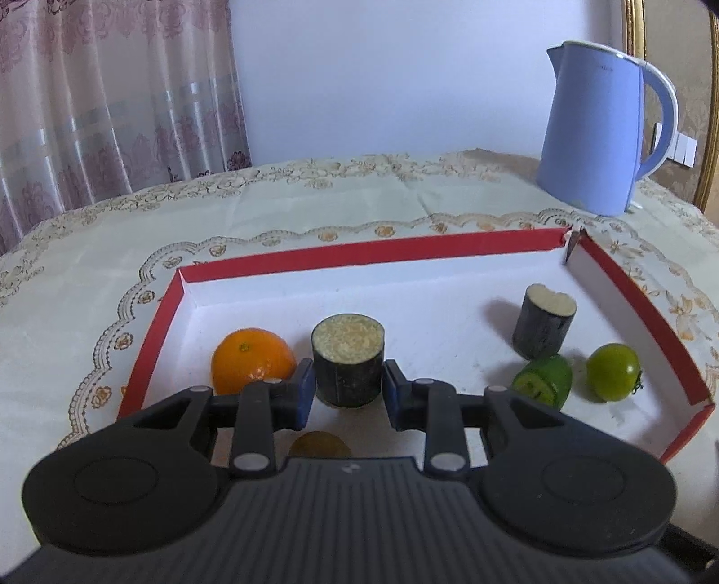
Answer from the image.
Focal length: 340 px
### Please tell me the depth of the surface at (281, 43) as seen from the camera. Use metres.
0.861 m

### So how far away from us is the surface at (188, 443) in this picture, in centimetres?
6.3 cm

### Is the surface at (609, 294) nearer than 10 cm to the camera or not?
Nope

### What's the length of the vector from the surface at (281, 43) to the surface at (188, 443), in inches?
45.7 in

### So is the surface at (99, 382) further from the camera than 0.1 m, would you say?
Yep

